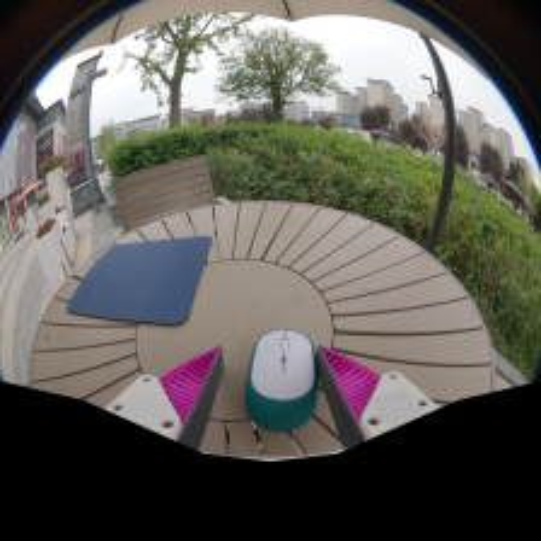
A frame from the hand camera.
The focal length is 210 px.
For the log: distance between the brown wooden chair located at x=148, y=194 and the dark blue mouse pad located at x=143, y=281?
Approx. 71.9 cm.
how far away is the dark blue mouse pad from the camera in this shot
Approx. 28.6 cm.
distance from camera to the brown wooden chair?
Approx. 79.7 cm.
